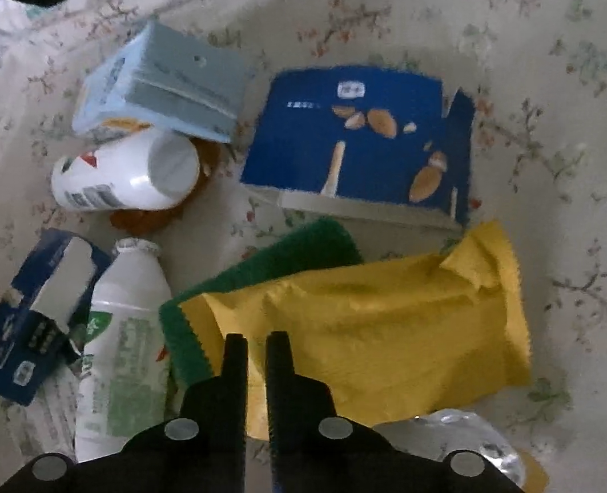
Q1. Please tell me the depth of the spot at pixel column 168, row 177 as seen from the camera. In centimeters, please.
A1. around 15.0 cm

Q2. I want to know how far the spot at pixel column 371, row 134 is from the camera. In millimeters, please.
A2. around 153 mm

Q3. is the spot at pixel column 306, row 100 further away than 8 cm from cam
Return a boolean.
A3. true

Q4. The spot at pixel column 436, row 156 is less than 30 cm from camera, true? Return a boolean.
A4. true

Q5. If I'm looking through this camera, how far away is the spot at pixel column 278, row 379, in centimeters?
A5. around 9.5 cm

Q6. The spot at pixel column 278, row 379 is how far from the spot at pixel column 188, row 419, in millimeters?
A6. around 26 mm

